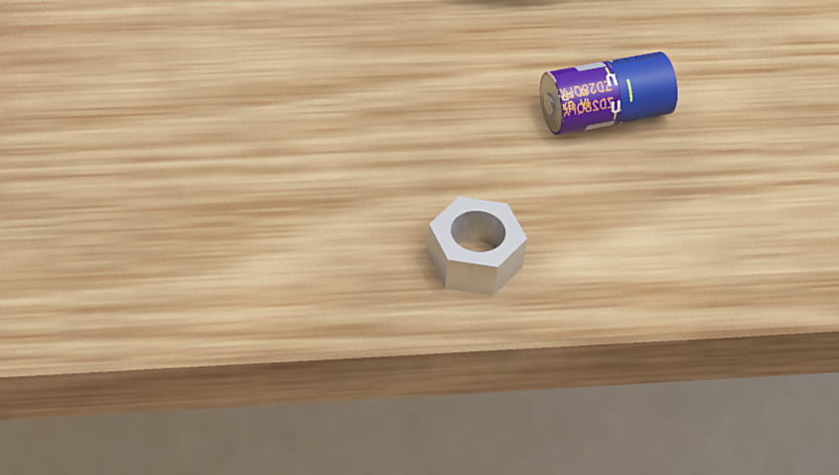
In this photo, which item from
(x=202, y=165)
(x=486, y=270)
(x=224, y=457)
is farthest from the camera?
(x=224, y=457)

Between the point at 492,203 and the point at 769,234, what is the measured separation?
0.112 m

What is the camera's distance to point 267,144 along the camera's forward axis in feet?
2.479

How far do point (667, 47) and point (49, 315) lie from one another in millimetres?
289

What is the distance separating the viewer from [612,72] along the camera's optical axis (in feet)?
2.487

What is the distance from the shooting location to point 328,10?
81.0 cm

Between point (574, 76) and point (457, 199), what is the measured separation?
7.7 centimetres

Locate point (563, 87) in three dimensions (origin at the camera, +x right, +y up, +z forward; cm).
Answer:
(5.7, 5.9, 75.1)

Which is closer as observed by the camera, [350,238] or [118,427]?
[350,238]

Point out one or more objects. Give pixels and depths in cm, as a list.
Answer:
- nut (481, 228): 72.3 cm

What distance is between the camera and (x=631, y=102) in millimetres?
759

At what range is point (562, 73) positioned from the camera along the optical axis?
0.756m

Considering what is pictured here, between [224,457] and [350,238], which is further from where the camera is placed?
[224,457]

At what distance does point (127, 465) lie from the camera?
138.1 cm

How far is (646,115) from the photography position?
76.7 centimetres

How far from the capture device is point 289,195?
2.422 ft

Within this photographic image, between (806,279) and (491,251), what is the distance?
0.124m

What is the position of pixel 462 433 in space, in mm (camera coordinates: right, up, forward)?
(32, -147, 1418)
